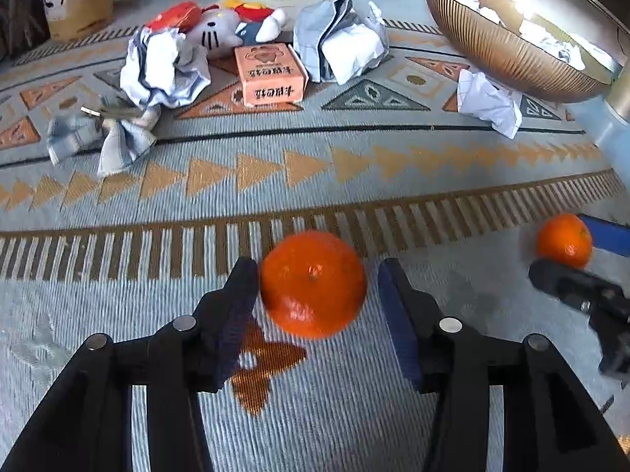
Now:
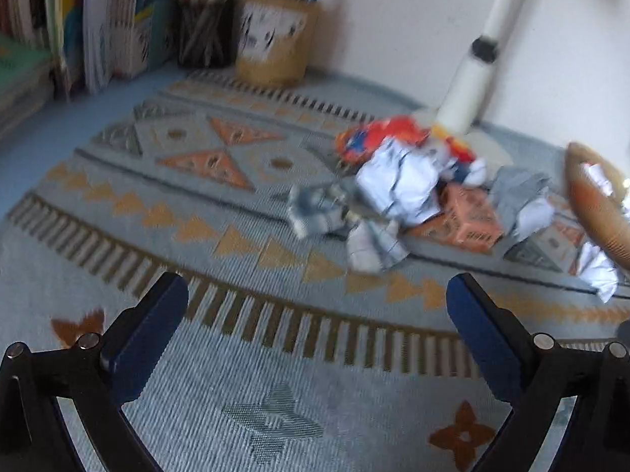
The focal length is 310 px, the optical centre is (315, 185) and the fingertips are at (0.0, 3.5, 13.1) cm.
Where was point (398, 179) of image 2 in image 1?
[143, 65]
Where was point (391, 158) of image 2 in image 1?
[132, 48]
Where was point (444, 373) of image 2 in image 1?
[206, 272]
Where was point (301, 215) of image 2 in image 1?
[52, 144]
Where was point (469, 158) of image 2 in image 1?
[263, 15]
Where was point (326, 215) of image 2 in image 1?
[75, 134]
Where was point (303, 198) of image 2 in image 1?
[59, 126]
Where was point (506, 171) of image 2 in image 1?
[306, 11]
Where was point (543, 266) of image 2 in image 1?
[395, 107]
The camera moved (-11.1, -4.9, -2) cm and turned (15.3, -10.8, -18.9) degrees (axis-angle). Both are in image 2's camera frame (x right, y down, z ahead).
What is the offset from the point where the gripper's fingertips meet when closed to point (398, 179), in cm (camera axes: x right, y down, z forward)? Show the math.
Match in image 1: (143, 65)
Lens distortion: too large to triangulate
Depth ≈ 21.5 cm
Right of the camera ≈ 5.9 cm
Down from the camera ≈ -0.5 cm
From the fingertips = (right, down, depth) − fingertips = (5.9, -0.5, 21.5) − (0.0, 3.5, 13.1) = (5.9, -4.0, 8.4) cm
Is that point where the fingertips would close? no
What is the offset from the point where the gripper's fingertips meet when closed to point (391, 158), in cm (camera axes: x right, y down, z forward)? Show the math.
Match in image 1: (132, 48)
Lens distortion: too large to triangulate
Depth ≈ 22.0 cm
Right of the camera = (x − centre x) × depth ÷ focal length = (391 − 315) × 22.0 ÷ 310 = 5.4 cm
Down from the camera = (y − centre y) × depth ÷ focal length = (158 − 185) × 22.0 ÷ 310 = -1.9 cm
From the fingertips = (right, down, depth) − fingertips = (5.4, -1.9, 22.0) − (0.0, 3.5, 13.1) = (5.4, -5.4, 8.9) cm
Is that point where the fingertips would close? no
